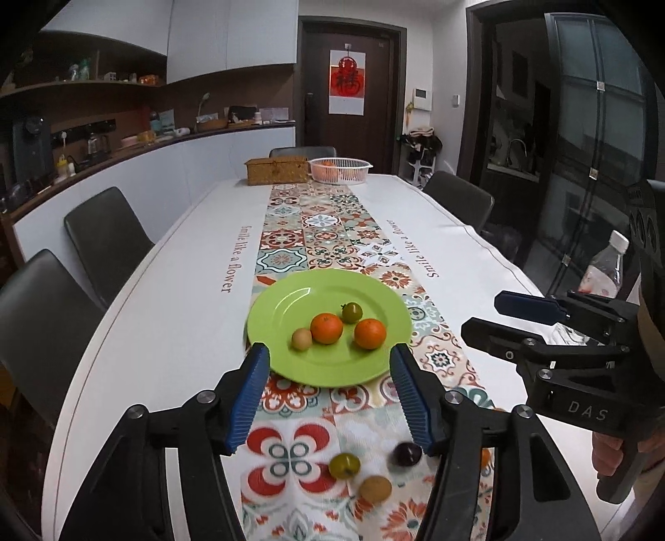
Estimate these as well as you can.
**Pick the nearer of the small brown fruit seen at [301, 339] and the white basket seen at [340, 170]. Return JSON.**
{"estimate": "small brown fruit"}

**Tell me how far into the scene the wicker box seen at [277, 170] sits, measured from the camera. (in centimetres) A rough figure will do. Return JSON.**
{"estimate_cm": 94}

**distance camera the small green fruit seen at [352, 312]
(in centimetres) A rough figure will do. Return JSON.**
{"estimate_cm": 34}

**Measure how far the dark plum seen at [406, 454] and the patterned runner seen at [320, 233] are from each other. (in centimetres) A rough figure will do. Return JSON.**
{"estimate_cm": 49}

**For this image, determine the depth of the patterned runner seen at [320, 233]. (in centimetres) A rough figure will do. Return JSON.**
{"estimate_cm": 59}

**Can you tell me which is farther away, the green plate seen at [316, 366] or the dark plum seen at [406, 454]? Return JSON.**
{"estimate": "green plate"}

